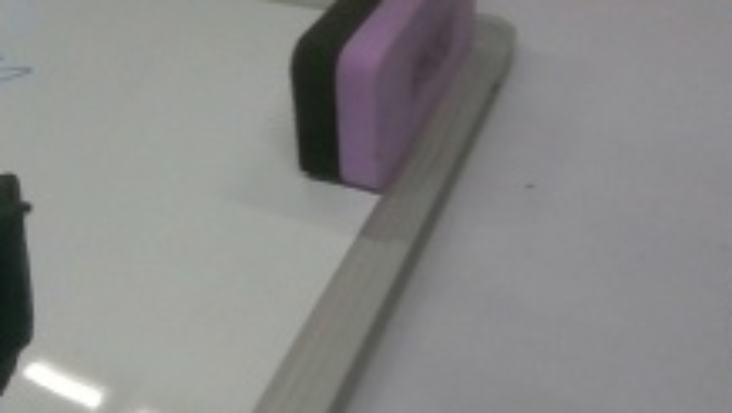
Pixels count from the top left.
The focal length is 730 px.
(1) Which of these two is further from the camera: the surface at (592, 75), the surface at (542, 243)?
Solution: the surface at (592, 75)
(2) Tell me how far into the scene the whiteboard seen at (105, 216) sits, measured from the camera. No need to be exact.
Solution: 23 cm
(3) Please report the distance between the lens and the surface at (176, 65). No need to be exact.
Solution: 30 cm
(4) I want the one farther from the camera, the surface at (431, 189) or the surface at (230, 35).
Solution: the surface at (230, 35)
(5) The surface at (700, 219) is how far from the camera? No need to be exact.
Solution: 24 cm
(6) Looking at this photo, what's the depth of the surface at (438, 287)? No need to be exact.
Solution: 22 cm
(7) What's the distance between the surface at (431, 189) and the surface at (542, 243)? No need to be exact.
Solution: 4 cm
